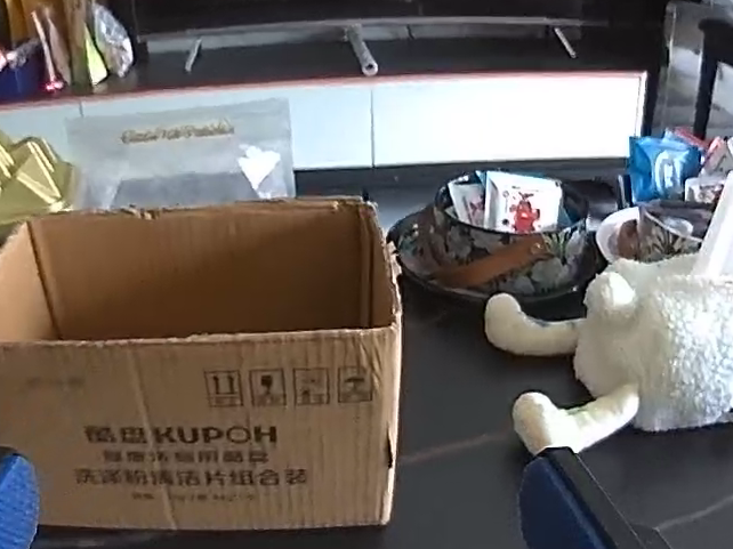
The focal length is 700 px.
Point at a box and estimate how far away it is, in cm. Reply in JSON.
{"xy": [201, 368], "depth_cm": 33.6}
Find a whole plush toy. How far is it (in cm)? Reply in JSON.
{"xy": [670, 347], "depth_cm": 41.3}
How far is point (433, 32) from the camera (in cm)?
175.4
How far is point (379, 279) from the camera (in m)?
0.41
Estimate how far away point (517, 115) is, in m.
1.51
